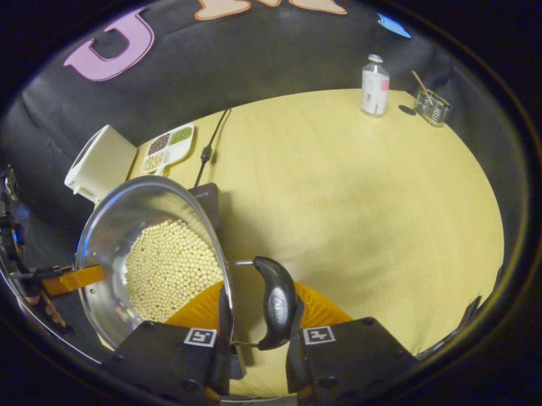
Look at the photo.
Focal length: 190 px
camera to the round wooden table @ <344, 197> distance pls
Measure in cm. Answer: 27.3 cm
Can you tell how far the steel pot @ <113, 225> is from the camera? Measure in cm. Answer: 19.0 cm
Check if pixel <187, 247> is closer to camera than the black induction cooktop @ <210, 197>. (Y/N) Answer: Y
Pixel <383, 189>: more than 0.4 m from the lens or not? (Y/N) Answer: N
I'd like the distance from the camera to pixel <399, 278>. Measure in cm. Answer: 19.5 cm
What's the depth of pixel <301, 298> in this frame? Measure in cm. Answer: 10.1 cm
